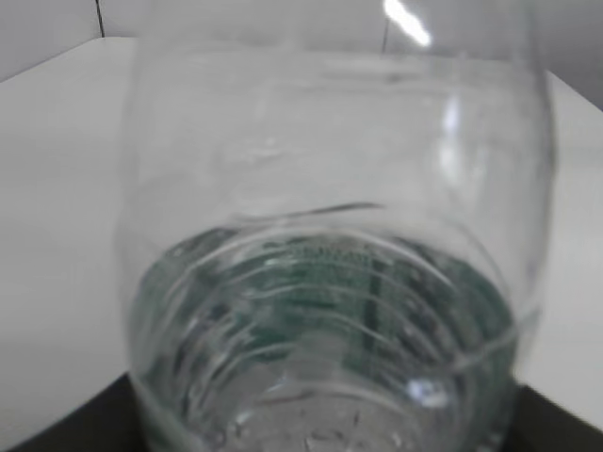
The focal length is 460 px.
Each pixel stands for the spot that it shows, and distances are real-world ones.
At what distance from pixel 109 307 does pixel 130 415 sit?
0.501ft

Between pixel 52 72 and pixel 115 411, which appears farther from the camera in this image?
pixel 52 72

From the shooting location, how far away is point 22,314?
8.22 inches

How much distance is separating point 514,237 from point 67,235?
0.254 meters

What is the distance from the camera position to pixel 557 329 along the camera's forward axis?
0.698 ft

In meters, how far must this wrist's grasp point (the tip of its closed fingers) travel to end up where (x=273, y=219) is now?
0.158

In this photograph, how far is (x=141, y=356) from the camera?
0.191 meters

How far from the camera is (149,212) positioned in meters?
0.278

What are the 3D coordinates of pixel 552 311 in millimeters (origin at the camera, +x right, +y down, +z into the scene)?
(119, 48, 223)

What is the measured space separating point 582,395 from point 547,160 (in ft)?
0.710

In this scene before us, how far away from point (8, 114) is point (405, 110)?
34.1 cm

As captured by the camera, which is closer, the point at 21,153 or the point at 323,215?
the point at 323,215

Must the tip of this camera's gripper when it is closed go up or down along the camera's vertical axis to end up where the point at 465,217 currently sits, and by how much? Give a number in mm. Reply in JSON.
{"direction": "up", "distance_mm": 31}

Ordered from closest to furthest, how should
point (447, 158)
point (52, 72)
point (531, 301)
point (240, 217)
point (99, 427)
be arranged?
point (99, 427)
point (531, 301)
point (240, 217)
point (447, 158)
point (52, 72)

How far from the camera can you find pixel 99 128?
1.240 ft

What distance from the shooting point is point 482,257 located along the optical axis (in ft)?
0.835

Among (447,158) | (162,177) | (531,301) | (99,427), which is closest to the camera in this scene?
(99,427)

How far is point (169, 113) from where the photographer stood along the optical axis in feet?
1.281

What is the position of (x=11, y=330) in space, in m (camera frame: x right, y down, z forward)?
(-0.125, 0.051, 0.201)

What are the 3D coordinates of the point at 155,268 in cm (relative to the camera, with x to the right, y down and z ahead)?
(-7.3, 2.9, 23.4)

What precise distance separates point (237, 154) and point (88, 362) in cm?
18.6

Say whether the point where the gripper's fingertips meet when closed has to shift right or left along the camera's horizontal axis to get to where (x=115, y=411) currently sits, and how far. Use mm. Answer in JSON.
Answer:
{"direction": "left", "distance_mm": 33}

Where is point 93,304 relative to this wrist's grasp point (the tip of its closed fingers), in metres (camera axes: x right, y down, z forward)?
(-0.099, 0.008, 0.096)

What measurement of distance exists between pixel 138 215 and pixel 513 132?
0.305 meters

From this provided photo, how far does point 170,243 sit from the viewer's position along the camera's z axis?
253mm

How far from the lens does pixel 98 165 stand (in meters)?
0.327
